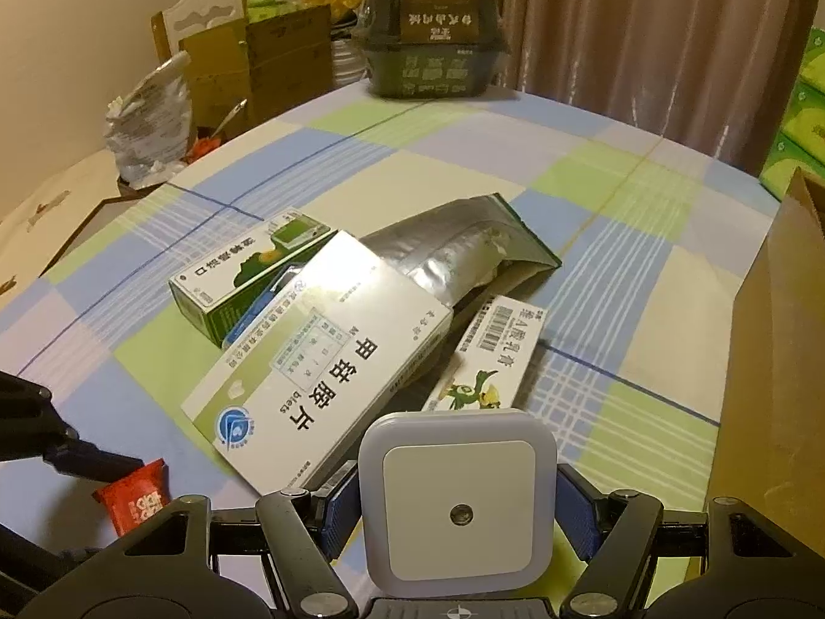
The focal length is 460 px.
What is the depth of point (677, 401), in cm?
26.0
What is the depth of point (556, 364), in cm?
27.4
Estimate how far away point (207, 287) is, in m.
0.256
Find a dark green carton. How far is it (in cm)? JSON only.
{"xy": [429, 42], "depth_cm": 47.8}
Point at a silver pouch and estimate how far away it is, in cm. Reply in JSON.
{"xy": [454, 244], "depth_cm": 26.4}
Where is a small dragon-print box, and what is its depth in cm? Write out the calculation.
Position in the image: (491, 355)
Edge pixels: (458, 345), (521, 380)
Span in the image = sqrt((521 - 458)**2 + (380 - 345)**2) = 72 px
True span ~ 3.8 cm
Depth = focal length * true span / span in the image = 460 * 3.8 / 72 = 24.3 cm
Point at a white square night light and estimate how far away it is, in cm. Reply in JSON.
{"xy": [458, 506], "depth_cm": 11.4}
